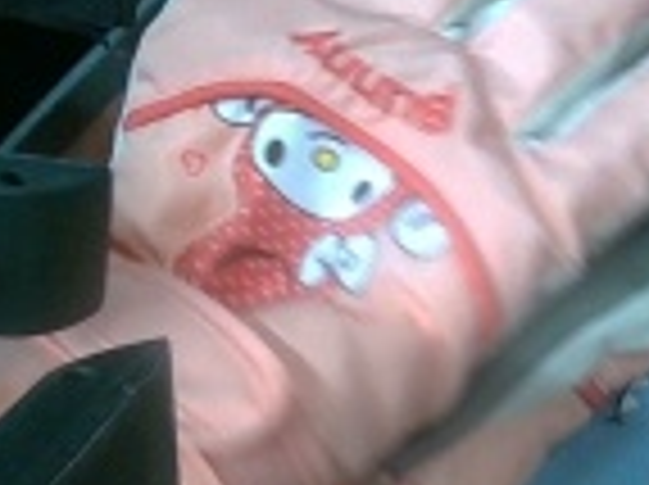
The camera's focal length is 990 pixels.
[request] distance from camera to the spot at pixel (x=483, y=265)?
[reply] 15.8 cm.
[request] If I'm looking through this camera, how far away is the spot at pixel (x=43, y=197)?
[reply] 12.2 cm.
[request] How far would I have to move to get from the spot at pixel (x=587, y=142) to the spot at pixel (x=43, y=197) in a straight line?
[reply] 9.2 cm.
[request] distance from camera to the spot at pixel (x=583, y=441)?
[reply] 20.0 cm.
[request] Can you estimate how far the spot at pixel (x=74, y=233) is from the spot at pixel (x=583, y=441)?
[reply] 12.0 cm.
